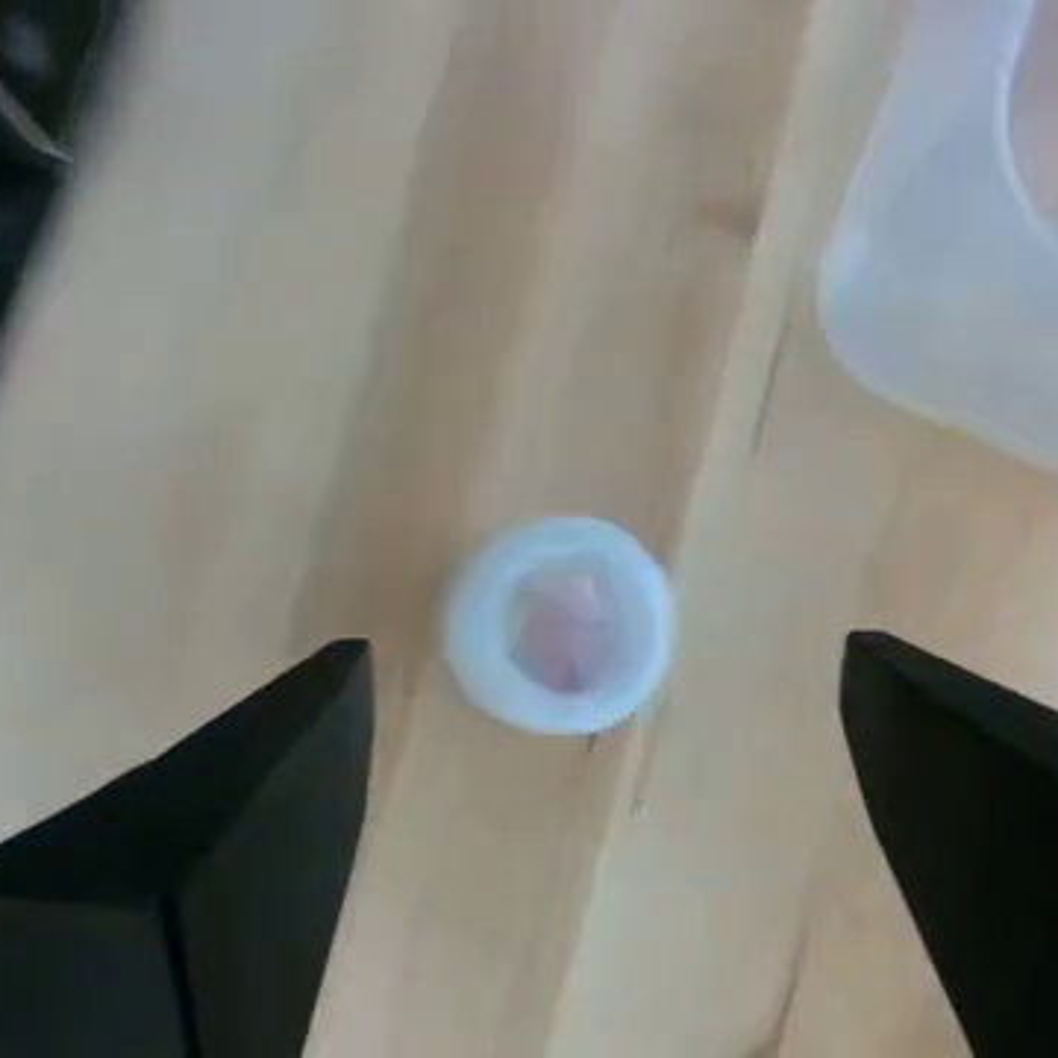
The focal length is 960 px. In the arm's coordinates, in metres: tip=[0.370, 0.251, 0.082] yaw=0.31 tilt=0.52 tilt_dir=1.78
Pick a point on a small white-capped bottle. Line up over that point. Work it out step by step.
Small white-capped bottle: at (559, 624)
Spot straight below the gripper: (576, 684)
Gap right in the picture: about -0.003 m
Gap up in the picture: about 0.011 m
Picture right, in the arm's axes = (cos(yaw), sin(yaw)) = (cos(0.31), sin(0.31)) = (0.952, 0.305)
Picture up, in the arm's axes = (-sin(yaw), cos(yaw)) = (-0.305, 0.952)
Move = gap right * picture right + gap up * picture up = -0.003 * (0.952, 0.305) + 0.011 * (-0.305, 0.952) = (-0.006, 0.010) m
New position = tip + move = (0.370, 0.251) + (-0.006, 0.010) = (0.364, 0.261) m
Distance to move = sqrt((-0.006)^2 + 0.010^2) = 0.012 m
Lined up to begin with (within 0.02 m)? 0.012 < 0.02, so yes
